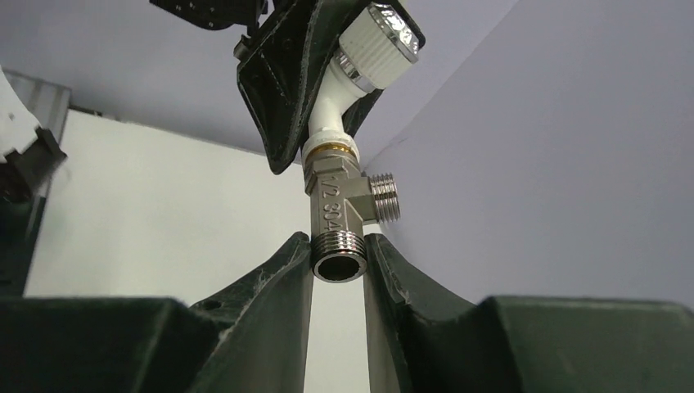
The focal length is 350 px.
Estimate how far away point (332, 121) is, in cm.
18.3
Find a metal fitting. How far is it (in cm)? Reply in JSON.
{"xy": [353, 198], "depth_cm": 14.1}
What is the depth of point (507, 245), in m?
0.70
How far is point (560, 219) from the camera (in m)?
0.63
